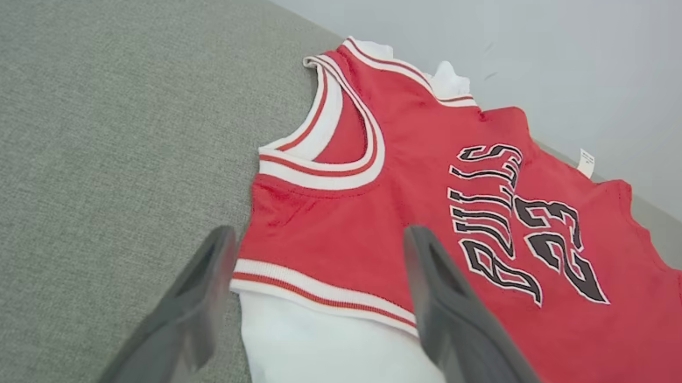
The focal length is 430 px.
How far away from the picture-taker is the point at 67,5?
0.819 ft

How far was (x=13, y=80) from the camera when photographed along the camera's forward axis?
19.5 cm

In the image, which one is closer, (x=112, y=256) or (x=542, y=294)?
(x=112, y=256)

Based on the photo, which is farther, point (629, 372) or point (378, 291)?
point (629, 372)

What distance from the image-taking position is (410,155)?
311 mm

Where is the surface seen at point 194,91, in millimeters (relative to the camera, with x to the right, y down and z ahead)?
(-86, -59, 249)

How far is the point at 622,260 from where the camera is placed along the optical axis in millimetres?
386

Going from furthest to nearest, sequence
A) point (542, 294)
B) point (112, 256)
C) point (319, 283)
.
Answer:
point (542, 294) → point (319, 283) → point (112, 256)

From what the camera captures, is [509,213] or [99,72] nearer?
[99,72]

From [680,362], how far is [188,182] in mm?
381

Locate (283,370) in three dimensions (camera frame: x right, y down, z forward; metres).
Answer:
(-0.023, 0.072, 0.169)

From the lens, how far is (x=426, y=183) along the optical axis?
0.980ft

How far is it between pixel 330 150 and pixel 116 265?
0.465 ft

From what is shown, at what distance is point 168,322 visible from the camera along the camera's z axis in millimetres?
79

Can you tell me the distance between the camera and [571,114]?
0.70 metres

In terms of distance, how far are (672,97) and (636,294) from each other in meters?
0.48

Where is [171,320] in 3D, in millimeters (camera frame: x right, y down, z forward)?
(-32, 25, 80)

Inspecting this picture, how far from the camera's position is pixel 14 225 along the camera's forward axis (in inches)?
6.19

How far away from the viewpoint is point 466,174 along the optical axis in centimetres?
33.6

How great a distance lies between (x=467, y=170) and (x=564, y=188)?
0.13 meters

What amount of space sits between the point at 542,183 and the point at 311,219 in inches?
10.33

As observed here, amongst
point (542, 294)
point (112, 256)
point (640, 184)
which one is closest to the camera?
point (112, 256)

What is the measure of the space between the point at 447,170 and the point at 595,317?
14.4 cm
